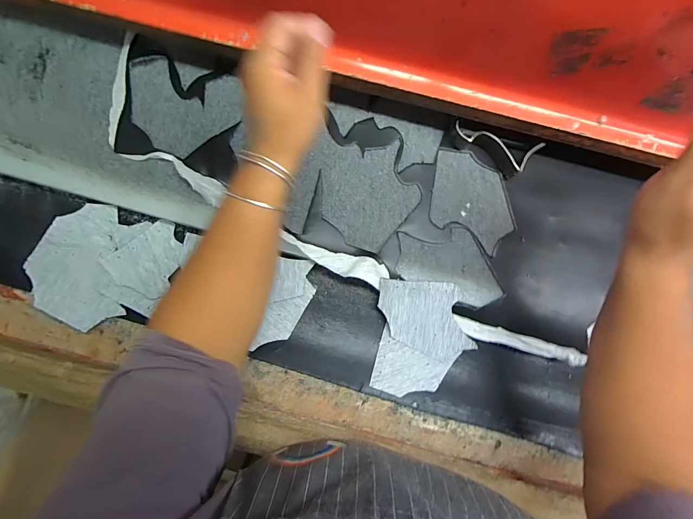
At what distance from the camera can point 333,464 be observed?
252mm

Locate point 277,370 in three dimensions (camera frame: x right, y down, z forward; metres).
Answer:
(-0.088, 0.141, 0.432)

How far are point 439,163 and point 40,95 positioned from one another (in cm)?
52.1

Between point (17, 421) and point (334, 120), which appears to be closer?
point (334, 120)

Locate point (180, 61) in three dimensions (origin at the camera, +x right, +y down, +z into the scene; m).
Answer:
(-0.219, -0.262, 0.449)

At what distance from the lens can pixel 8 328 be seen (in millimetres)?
424

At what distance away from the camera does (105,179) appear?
1.424 feet

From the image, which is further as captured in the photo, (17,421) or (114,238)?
(17,421)

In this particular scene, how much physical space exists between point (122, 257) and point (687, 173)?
0.571m

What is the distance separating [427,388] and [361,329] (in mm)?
110

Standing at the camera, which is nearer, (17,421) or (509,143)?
(509,143)

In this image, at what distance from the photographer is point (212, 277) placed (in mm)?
288

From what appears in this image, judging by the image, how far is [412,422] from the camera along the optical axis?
42.6 centimetres

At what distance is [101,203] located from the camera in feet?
1.475

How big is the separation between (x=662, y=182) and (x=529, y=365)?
0.287 metres

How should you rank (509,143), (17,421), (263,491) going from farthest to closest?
(17,421)
(509,143)
(263,491)

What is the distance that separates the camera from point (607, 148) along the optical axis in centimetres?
39.3

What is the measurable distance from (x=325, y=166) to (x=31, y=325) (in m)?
0.408

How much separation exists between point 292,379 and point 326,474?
19.5cm

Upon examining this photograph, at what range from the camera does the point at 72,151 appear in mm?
436

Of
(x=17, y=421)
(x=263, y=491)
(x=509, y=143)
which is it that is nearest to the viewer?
(x=263, y=491)

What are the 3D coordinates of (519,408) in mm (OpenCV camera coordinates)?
(221, 190, 434)

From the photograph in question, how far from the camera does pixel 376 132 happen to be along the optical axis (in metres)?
0.448
